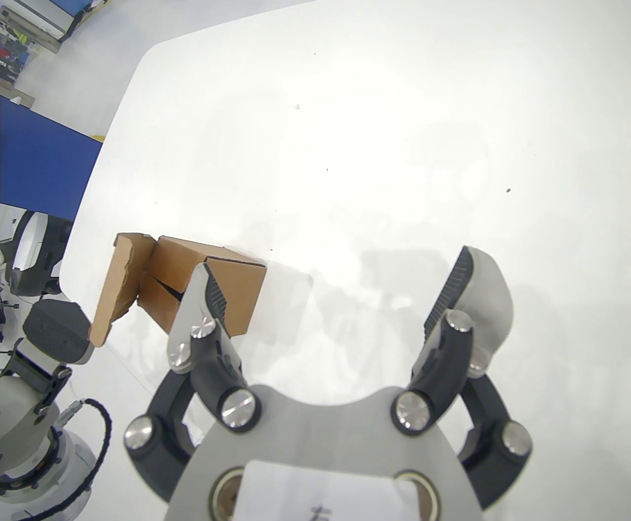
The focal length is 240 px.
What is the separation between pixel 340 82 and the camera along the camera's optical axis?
28.0 centimetres

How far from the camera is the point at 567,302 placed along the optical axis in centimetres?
17.0

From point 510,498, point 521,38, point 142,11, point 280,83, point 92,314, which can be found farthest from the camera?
point 142,11

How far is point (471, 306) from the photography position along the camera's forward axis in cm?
7.7

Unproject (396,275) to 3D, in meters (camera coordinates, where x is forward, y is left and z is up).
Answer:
(0.219, -0.066, -0.021)

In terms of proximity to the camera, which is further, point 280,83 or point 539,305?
point 280,83

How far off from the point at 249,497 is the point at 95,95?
3704 mm

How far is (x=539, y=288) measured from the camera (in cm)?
17.8

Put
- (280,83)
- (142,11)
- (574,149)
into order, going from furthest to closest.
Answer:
(142,11), (280,83), (574,149)

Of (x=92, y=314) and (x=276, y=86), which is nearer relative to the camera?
(x=276, y=86)

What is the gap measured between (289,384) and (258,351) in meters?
0.048

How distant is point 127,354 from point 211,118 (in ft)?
1.279

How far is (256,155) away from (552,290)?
13.08 inches

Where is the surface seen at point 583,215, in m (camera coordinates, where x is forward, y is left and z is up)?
(0.175, -0.196, 0.028)

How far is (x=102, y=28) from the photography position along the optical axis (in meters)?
2.688

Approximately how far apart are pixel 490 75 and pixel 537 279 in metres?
0.192

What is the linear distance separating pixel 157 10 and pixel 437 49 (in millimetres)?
3417

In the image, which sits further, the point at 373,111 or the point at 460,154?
the point at 373,111

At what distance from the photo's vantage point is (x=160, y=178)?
1.269ft

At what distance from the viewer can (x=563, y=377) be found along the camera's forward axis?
163 millimetres

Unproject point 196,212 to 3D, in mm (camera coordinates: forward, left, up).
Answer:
(336, 185, 57)

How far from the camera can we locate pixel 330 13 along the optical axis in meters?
0.306

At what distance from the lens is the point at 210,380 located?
0.068 meters
